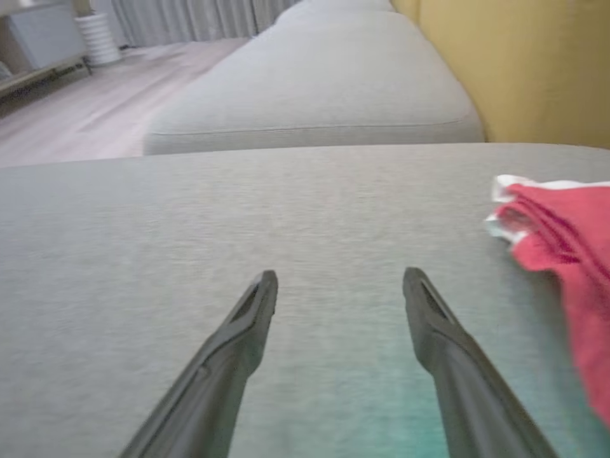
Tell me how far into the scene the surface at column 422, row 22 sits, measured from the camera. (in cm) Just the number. 113.0
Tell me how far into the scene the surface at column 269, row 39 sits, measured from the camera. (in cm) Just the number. 89.6
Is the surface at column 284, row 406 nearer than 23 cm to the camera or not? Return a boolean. True
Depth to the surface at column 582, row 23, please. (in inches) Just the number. 12.4
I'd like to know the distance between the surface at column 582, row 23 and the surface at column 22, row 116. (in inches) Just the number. 103.6
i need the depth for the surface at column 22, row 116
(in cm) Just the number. 200.0
